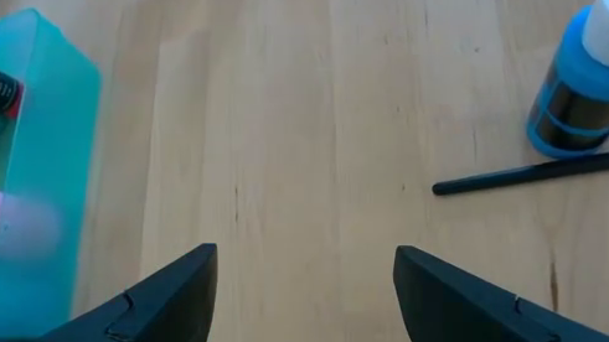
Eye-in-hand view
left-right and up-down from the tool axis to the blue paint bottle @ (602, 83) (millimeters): right 99, then up 44
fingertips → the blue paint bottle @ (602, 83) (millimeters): 115
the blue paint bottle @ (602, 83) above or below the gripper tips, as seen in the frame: above
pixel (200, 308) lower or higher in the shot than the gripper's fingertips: lower
